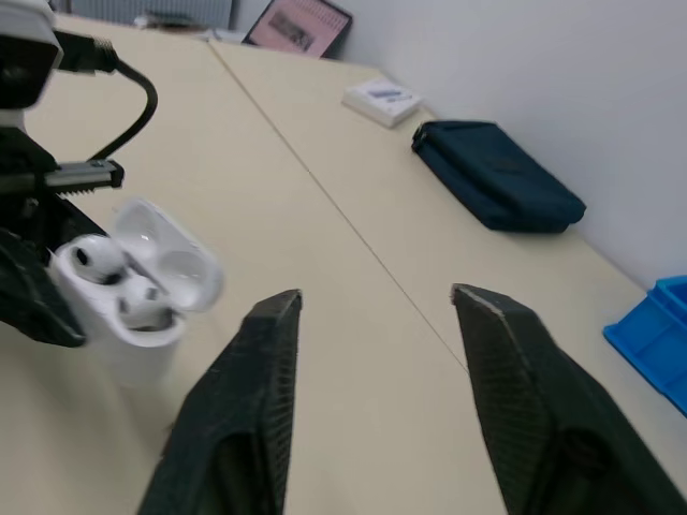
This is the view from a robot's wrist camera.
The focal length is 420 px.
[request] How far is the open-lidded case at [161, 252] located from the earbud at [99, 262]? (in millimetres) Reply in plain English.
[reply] The vector from the open-lidded case at [161, 252] to the earbud at [99, 262] has a length of 19 millimetres.
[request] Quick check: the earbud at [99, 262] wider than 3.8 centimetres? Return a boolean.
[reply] False
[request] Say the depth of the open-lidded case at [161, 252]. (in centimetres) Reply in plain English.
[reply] Along the camera's viewing axis, the open-lidded case at [161, 252] is 14 centimetres out.
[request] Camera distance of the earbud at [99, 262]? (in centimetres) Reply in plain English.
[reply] The depth of the earbud at [99, 262] is 13 centimetres.
